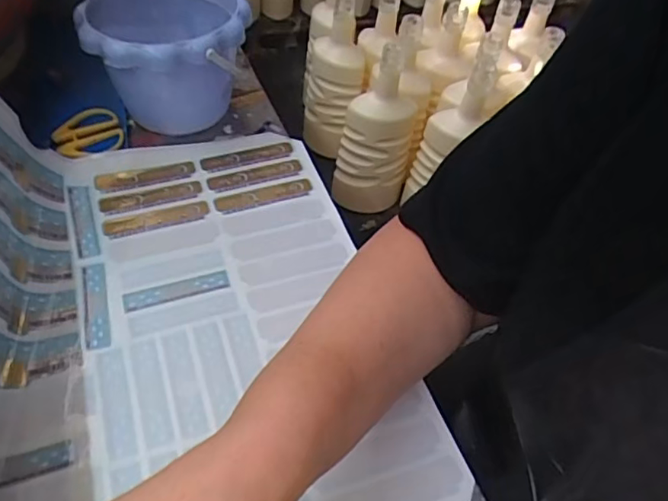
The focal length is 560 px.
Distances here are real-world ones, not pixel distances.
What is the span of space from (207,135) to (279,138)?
0.241 ft

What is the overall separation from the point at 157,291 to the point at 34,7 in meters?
0.348

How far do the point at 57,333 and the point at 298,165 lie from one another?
0.268m

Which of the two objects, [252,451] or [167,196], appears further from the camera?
[167,196]

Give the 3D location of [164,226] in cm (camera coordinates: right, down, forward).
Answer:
(-15.2, -2.1, 49.9)

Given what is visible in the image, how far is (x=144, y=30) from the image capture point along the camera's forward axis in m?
0.593

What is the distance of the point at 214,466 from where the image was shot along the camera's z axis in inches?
8.21

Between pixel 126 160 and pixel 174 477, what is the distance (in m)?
0.396

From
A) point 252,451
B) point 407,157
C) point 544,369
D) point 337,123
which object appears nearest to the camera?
point 252,451

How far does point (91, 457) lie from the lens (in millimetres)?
360

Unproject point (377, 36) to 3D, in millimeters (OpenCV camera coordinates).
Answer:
(68, -337, 900)

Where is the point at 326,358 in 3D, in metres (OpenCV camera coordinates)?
(-0.004, 0.051, 0.263)

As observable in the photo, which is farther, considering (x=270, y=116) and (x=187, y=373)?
(x=270, y=116)

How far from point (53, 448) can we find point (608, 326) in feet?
1.117

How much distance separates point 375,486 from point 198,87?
389 millimetres

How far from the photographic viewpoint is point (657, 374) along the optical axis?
0.233 m

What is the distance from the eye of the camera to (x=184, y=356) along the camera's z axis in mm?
412

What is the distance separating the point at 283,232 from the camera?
0.504m

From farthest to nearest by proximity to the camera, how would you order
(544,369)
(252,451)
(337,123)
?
1. (337,123)
2. (544,369)
3. (252,451)

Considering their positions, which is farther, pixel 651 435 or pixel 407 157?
pixel 407 157

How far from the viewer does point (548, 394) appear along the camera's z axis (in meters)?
0.282

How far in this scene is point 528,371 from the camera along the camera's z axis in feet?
0.971

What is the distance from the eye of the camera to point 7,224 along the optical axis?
420 mm
